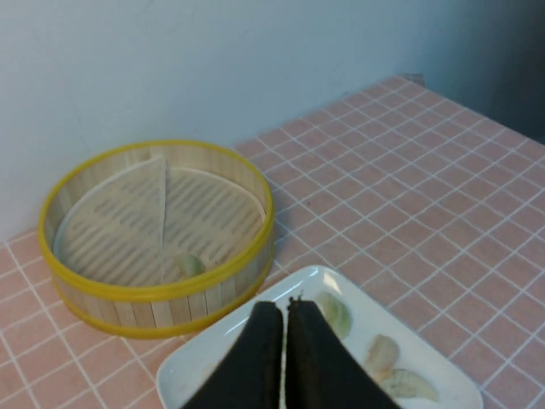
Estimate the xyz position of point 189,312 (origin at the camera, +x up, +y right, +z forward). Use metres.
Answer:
(-0.109, -0.083, 0.517)

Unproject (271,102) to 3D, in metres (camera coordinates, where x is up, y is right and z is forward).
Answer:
(0.160, -0.001, 0.806)

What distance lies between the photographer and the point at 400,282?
593mm

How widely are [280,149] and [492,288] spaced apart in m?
0.36

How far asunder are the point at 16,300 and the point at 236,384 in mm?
565

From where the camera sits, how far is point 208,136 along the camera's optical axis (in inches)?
29.83

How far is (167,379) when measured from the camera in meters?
0.47

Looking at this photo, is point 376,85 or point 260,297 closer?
point 260,297

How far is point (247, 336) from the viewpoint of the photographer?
95 mm

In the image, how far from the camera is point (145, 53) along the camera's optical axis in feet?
2.03

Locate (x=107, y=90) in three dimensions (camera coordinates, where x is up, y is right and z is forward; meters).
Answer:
(0.136, -0.196, 0.613)

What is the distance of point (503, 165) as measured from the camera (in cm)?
76.9

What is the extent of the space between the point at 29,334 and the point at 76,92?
0.886ft

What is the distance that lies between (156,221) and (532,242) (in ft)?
1.54

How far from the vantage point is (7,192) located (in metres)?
0.60

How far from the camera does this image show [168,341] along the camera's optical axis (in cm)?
53.0

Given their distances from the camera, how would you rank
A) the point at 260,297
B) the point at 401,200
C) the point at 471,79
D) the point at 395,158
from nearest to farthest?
the point at 260,297 → the point at 401,200 → the point at 395,158 → the point at 471,79

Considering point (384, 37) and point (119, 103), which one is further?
point (384, 37)

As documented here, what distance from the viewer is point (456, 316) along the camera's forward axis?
1.833 feet

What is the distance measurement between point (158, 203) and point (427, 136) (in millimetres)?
447

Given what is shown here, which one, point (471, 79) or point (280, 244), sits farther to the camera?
point (471, 79)

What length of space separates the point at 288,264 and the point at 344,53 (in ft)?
1.37

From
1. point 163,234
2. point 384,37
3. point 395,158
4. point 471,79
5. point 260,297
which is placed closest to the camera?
point 260,297
